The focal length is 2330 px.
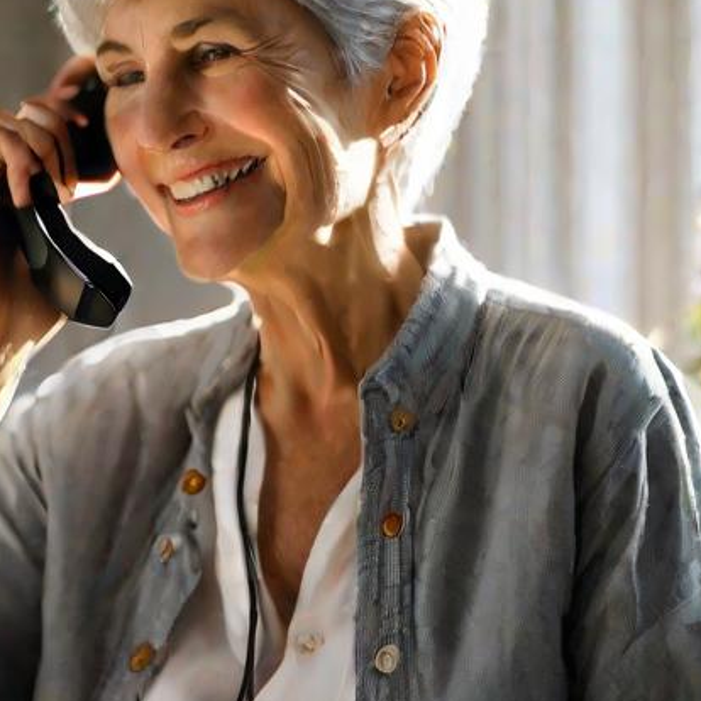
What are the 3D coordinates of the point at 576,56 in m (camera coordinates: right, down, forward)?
(0.25, -0.32, 2.58)

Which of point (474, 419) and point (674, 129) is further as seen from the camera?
point (674, 129)

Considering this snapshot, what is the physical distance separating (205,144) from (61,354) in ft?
4.42

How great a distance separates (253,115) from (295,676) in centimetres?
41

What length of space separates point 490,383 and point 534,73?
1.00m

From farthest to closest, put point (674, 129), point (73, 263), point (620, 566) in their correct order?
point (674, 129), point (73, 263), point (620, 566)

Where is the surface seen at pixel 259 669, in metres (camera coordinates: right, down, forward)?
(-0.06, 0.23, 1.65)

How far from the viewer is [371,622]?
1.56 m

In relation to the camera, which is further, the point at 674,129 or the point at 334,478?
the point at 674,129

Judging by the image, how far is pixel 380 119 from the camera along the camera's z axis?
1.78 m

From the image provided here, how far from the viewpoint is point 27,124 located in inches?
72.8

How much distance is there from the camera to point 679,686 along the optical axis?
146cm

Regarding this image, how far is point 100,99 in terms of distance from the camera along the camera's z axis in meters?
1.91

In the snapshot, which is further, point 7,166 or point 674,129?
point 674,129

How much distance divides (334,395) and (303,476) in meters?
0.07

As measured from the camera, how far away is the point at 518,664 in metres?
1.51

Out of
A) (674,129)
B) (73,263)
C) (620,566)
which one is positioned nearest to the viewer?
(620,566)

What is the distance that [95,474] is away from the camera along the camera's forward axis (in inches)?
70.0

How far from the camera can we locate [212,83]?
172cm

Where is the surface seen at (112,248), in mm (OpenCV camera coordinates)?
(-300, -129, 2935)

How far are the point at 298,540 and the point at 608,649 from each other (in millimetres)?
294

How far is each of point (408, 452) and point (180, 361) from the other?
29 cm

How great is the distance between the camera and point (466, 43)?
183cm
